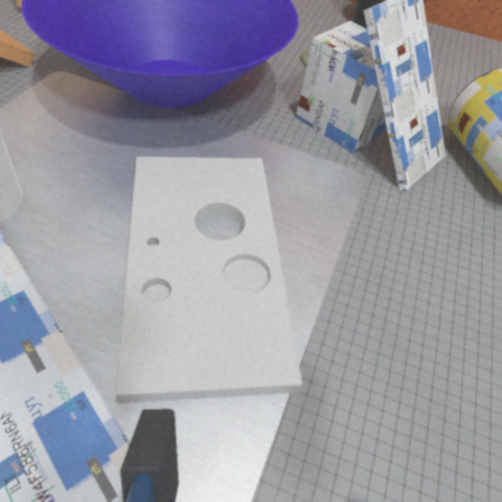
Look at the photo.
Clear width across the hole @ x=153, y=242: 9 mm
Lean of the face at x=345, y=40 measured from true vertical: 90 degrees
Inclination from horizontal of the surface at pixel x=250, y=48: 45 degrees
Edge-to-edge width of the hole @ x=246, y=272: 33 mm
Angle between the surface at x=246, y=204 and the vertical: 90 degrees
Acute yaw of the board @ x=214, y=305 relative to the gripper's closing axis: 85 degrees
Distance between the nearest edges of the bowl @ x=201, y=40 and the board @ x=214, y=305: 54 mm
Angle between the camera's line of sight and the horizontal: 51 degrees
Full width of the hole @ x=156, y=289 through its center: 19 mm
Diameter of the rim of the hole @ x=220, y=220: 37 mm
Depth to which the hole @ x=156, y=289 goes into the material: 8 mm
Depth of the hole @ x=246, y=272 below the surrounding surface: 7 mm
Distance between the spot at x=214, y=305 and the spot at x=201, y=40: 326 mm
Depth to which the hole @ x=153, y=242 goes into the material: 8 mm
